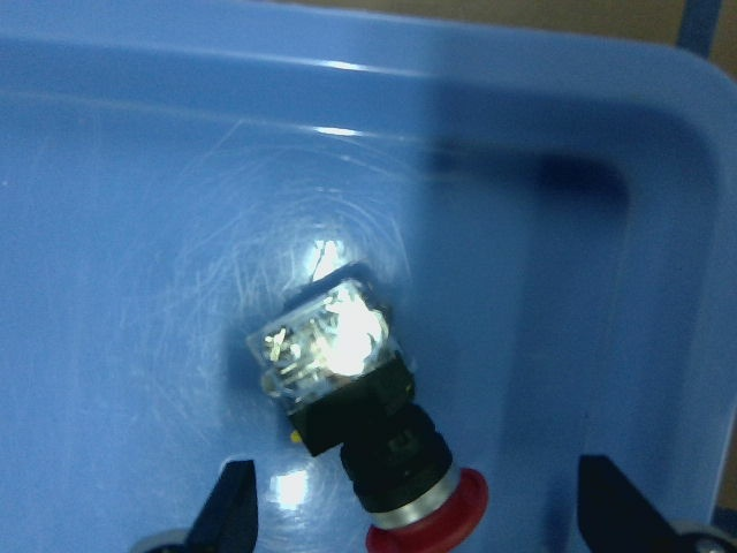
Input: Is the blue tray @ <531, 187> less or more of a hazard to an arm working on the right side of the view than to one on the left?
Output: more
Input: After a quarter turn to the right, which edge would the blue tray @ <531, 187> be closer to, the top or bottom?
Output: bottom
